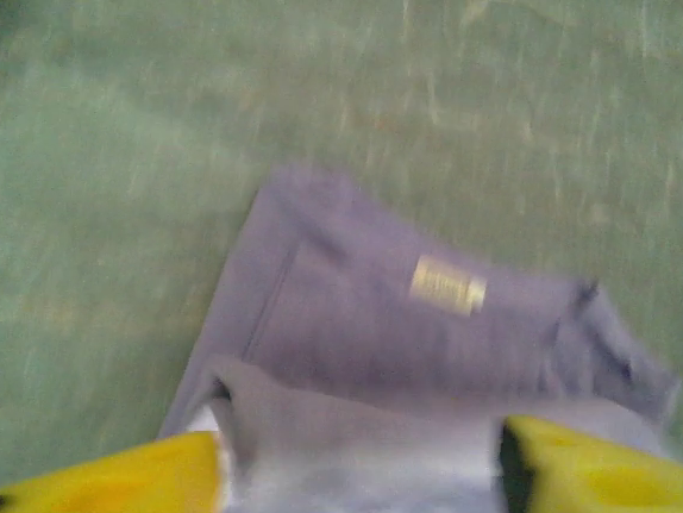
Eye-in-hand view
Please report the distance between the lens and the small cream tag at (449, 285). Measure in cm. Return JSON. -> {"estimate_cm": 25.7}
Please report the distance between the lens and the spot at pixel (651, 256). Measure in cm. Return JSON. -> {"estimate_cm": 29.3}
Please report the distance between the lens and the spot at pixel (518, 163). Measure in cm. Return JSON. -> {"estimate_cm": 26.5}
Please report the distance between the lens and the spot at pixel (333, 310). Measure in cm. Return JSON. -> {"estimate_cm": 24.1}
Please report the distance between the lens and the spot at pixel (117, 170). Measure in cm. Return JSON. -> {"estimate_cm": 21.3}
